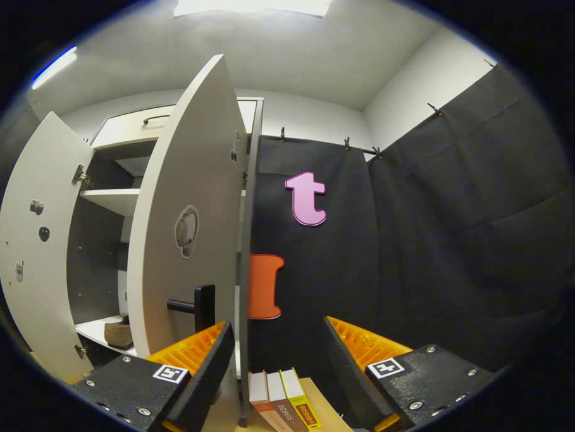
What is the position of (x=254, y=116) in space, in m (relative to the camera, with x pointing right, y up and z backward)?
(-0.073, 0.268, -0.422)

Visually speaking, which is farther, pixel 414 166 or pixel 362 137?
pixel 362 137

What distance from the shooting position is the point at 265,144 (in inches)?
38.08

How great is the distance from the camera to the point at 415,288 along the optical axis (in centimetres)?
61.3

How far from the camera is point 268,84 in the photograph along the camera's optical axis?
65.79 inches

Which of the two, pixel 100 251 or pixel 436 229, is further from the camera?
pixel 436 229

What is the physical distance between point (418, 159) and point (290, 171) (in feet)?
1.946

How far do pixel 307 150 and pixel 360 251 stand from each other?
1.997 ft

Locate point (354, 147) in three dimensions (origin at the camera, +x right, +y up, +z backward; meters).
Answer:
(0.386, 0.444, -1.046)

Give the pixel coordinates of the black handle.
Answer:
[198,305]

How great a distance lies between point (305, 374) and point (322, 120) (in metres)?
2.169

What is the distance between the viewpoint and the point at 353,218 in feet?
2.830

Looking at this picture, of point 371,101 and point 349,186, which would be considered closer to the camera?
point 349,186

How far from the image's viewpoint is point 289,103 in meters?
1.771

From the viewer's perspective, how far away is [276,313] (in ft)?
2.334

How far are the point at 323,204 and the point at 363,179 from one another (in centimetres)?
26.7

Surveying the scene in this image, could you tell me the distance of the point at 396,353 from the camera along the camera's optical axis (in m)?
0.071

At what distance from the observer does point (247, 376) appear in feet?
0.928
